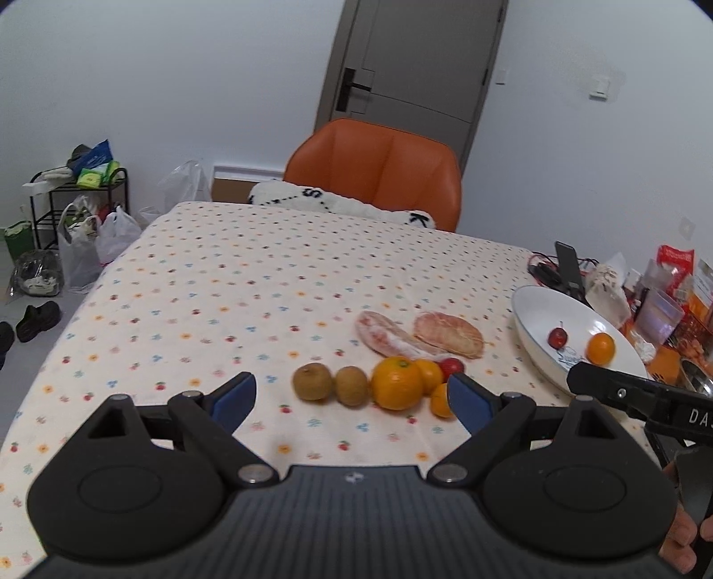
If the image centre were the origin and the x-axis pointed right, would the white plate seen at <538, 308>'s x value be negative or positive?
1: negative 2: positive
2: positive
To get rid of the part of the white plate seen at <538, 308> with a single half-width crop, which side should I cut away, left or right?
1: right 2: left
1: right
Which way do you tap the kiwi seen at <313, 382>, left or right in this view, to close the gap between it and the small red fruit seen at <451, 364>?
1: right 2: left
1: right
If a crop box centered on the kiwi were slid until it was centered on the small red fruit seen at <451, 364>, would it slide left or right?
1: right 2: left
1: right
